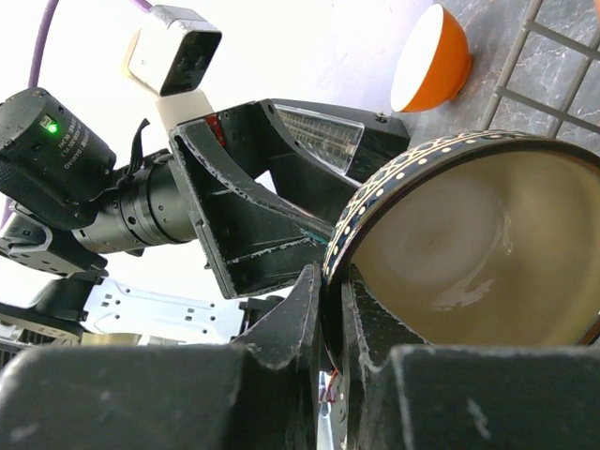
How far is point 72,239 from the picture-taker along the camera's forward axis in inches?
12.23

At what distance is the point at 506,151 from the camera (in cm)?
11.3

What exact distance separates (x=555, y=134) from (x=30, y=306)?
1.828ft

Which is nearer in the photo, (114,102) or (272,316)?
(272,316)

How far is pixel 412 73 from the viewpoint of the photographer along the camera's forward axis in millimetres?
439

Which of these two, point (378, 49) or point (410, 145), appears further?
point (378, 49)

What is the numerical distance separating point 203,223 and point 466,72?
13.37 inches

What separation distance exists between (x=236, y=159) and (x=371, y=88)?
53.2cm

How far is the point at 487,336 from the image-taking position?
0.168 m

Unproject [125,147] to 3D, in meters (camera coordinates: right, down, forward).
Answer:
(-0.309, -0.138, 0.750)

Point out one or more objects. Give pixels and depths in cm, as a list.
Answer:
- orange bowl (433, 61): 38.8 cm

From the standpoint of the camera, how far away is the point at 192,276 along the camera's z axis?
2.794 feet

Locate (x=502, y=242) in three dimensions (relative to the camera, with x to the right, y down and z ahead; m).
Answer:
(0.086, 0.007, 0.164)

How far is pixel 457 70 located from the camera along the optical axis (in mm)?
407

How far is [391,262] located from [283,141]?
149 mm

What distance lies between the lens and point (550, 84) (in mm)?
283

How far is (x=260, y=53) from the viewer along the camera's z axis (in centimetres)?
70.4

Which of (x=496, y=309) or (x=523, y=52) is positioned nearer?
(x=496, y=309)
